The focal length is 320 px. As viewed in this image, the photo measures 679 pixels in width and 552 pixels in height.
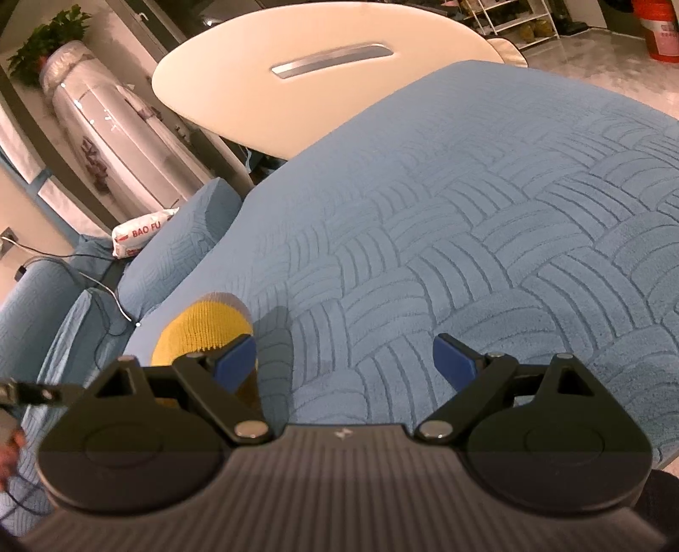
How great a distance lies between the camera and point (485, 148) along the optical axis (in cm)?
31.3

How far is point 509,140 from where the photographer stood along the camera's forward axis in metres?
0.296

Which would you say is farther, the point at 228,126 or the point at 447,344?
the point at 228,126

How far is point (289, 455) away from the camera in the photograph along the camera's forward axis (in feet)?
0.166

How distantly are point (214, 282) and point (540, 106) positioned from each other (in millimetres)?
580

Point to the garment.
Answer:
(203, 327)

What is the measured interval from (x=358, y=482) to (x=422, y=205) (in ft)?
0.967

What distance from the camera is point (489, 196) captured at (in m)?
0.257

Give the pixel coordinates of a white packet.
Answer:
[141, 237]

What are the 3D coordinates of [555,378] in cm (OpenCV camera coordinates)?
(5.8, 2.9, 7.0)

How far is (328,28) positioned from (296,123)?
38.1 centimetres

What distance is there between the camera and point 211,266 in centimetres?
62.0

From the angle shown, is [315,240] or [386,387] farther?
[315,240]

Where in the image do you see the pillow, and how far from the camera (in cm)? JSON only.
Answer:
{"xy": [186, 242], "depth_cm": 87.5}

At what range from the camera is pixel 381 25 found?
824 mm

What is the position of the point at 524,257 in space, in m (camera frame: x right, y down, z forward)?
(0.125, -0.011, 0.195)

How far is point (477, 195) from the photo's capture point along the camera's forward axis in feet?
0.880

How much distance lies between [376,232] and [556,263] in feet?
0.622

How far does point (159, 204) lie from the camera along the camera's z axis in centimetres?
162.5

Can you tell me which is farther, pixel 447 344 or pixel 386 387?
pixel 386 387
